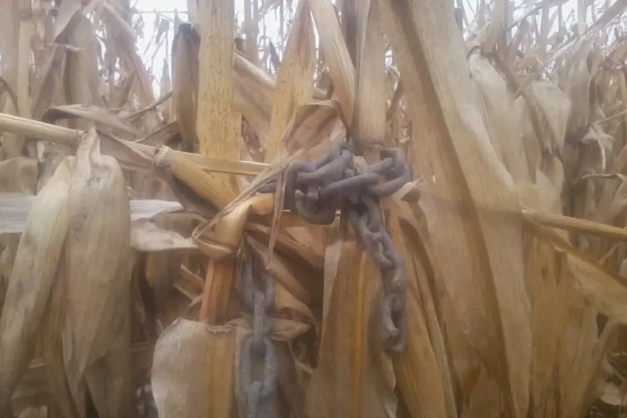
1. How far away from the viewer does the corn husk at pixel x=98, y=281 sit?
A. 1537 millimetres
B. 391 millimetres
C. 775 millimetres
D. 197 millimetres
C. 775 millimetres
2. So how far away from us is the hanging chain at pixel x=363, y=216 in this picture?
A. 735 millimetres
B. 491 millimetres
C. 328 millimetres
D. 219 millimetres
A. 735 millimetres
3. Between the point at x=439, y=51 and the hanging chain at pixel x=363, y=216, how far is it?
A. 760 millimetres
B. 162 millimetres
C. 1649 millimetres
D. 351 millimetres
B. 162 millimetres
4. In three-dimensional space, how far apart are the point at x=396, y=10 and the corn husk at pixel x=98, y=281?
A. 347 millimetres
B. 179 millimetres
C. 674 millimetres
A. 347 millimetres
